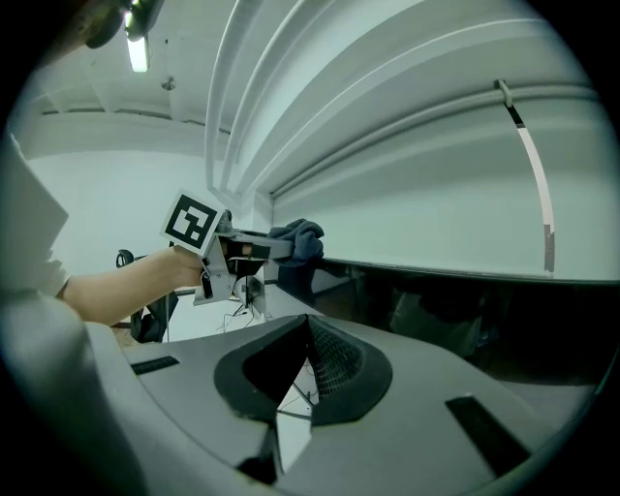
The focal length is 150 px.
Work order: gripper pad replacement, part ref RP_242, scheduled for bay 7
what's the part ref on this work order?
The part ref is RP_242.
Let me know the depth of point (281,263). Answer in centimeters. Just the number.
24.5
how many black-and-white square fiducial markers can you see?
Just one
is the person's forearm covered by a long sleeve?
No, the forearm is bare.
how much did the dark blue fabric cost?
Can't tell from a photo
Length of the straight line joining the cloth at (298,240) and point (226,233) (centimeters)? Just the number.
10.7
